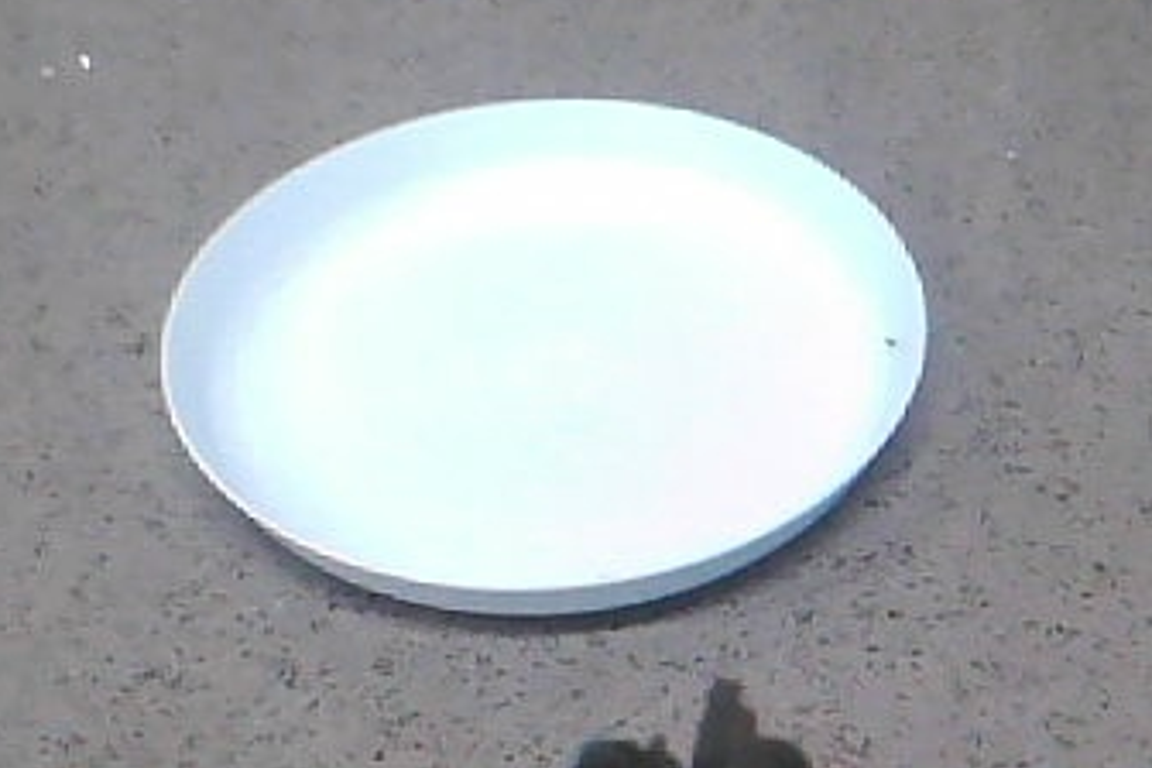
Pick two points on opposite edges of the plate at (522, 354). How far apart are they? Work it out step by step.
Physical size ≈ 17.9 cm
Edge pixels: (162, 356), (920, 356)
Size in pixels = 920 − 162 = 758 px
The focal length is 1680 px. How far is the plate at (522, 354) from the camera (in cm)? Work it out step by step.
Depth = focal length × physical size / size in pixels = 1680 × 17.9 / 758 = 39.7 cm
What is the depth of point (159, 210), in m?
0.468
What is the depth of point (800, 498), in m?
0.381
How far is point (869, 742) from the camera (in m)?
0.339
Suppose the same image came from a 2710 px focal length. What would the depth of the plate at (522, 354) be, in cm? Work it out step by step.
Depth = focal length × physical size / size in pixels = 2710 × 17.9 / 758 = 64.0 cm
